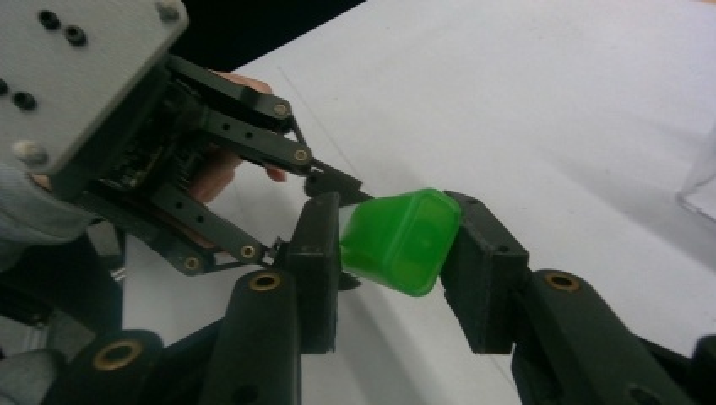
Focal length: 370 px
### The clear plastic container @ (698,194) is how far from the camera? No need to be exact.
19 cm or so.

